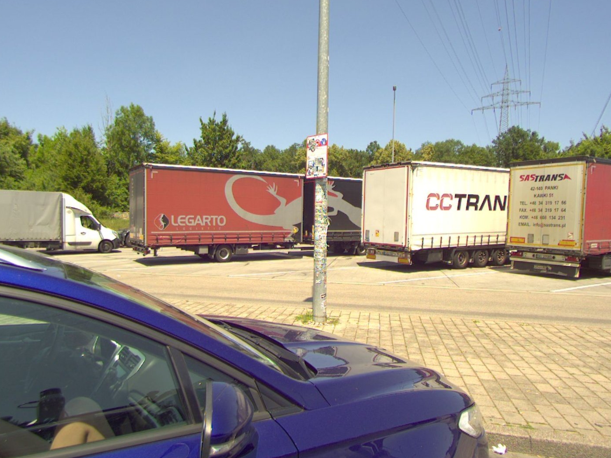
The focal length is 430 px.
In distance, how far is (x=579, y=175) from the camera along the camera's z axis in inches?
604

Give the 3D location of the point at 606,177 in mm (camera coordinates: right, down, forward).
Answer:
(10468, -1724, 16226)

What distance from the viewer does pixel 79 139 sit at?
36.1 metres

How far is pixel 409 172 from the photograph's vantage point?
16.3 m

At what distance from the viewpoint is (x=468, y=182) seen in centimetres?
1825

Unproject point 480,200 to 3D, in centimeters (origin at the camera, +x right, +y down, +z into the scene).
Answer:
(716, -111, 1861)

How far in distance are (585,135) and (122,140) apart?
140ft

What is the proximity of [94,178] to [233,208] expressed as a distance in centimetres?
2282

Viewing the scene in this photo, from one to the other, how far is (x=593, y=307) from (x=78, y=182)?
35820mm

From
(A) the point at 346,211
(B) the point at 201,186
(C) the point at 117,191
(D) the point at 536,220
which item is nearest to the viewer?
(D) the point at 536,220

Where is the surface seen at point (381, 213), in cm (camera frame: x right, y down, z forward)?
(292, -57, 1721)

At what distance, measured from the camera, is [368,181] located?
702 inches

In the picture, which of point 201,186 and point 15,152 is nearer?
point 201,186

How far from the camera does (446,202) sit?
57.4 feet

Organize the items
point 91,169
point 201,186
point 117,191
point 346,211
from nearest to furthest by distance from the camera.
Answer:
1. point 201,186
2. point 346,211
3. point 91,169
4. point 117,191

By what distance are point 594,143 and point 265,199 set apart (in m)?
35.0

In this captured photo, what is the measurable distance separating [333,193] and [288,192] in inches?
111

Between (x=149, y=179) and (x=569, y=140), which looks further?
(x=569, y=140)

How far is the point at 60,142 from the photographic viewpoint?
1571 inches

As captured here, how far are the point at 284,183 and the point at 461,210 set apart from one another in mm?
7818

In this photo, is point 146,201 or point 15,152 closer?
point 146,201

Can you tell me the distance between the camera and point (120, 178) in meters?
39.1

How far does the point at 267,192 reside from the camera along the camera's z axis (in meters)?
20.1
